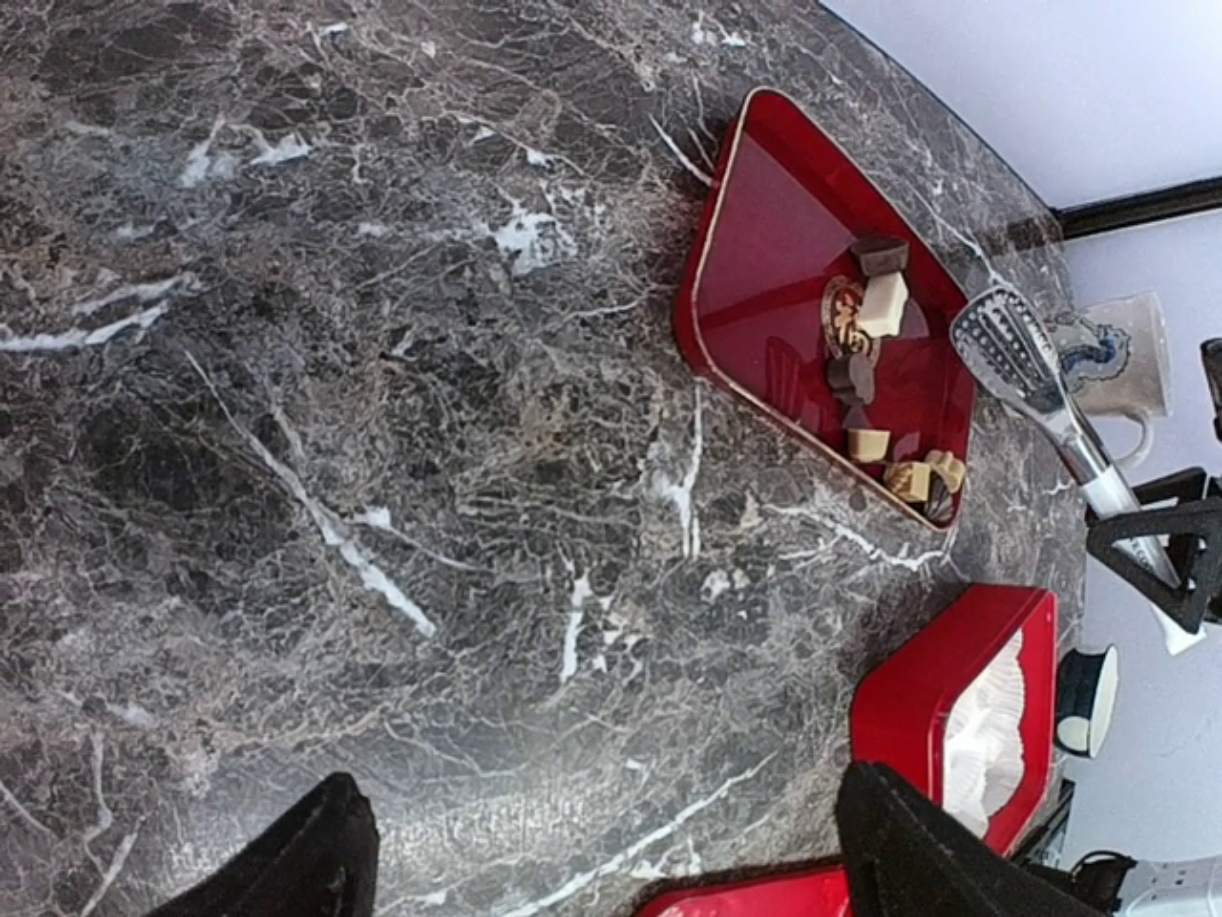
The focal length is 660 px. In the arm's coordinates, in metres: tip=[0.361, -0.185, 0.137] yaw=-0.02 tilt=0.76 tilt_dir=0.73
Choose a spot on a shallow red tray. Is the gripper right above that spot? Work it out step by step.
Shallow red tray: at (791, 201)
Spot straight below the gripper: (384, 660)
Gap right in the picture ≈ 0.200 m
Gap up in the picture ≈ 0.201 m
Picture right, in the arm's axes = (cos(yaw), sin(yaw)) = (cos(-0.02), sin(-0.02)) = (1.000, -0.020)
Picture up, in the arm's axes = (-sin(yaw), cos(yaw)) = (0.020, 1.000)
Move = gap right × picture right + gap up × picture up = 0.200 × (1.000, -0.020) + 0.201 × (0.020, 1.000) = (0.204, 0.197) m
New position = tip + move = (0.361, -0.185) + (0.204, 0.197) = (0.565, 0.012) m
Length of the move = √(0.204² + 0.197²) = 0.284 m
Lined up (within 0.02 m)? 0.284 ≥ 0.02, so no
